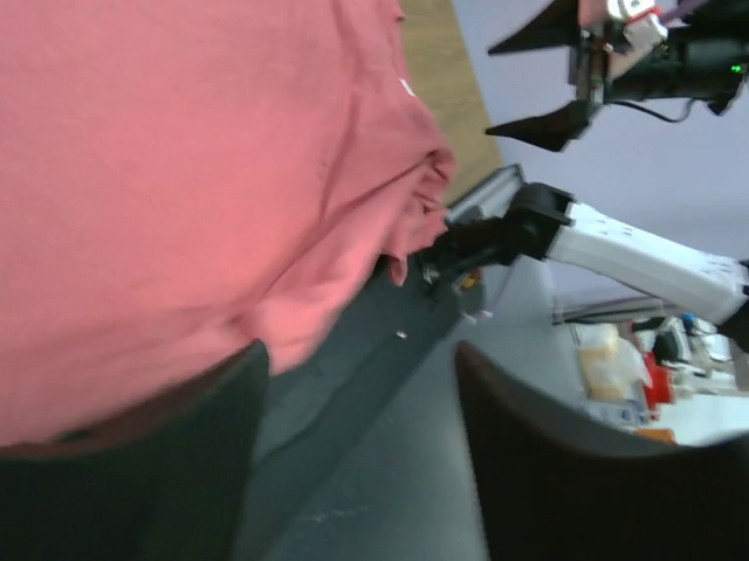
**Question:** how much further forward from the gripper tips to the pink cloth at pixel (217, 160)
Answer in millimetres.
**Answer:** 214

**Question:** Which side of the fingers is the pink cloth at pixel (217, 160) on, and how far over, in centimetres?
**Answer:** left: 11.5

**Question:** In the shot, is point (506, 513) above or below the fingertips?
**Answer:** below

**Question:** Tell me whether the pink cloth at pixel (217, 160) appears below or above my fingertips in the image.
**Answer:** above

